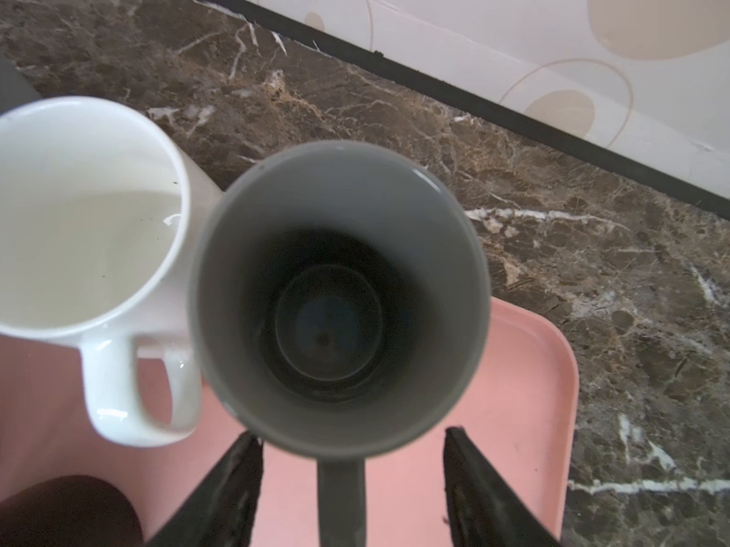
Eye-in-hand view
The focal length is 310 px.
Prompt: Going by the picture, should the white mug be shifted left or right to make it more off-centre?
Response: Left

Prompt: Would nudging the camera rightward bring the pink tray located at [3, 384] closer to the middle of the view?
Response: No

